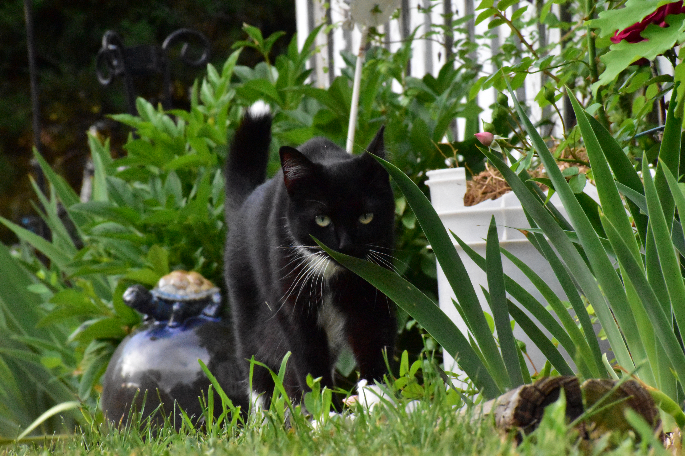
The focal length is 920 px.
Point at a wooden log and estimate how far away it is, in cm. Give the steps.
Position in the image: (592, 390)
Edges: (483, 406), (654, 403)
Size in pixels = √((654 - 483)² + (406 - 403)²) = 171 px
Actual size ≈ 15.1 cm
Distance from the camera = focal length · actual size / size in pixels = 920 · 15.1 / 171 = 81.2 cm
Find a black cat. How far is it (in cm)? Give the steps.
Position in the image: (297, 266)
Edges: (262, 104), (307, 390)
Size in pixels = √((307 - 262)² + (390 - 104)²) = 290 px
Actual size ≈ 37.9 cm
Distance from the camera = focal length · actual size / size in pixels = 920 · 37.9 / 290 = 120.2 cm
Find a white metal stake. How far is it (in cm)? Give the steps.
Position in the image: (355, 91)
Edges: (348, 152), (365, 25)
Size in pixels = √((365 - 348)² + (152 - 25)²) = 128 px
Actual size ≈ 17.8 cm
Distance from the camera = focal length · actual size / size in pixels = 920 · 17.8 / 128 = 127.9 cm
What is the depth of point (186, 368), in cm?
139.6
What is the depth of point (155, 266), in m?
1.49
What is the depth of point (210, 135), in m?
1.59
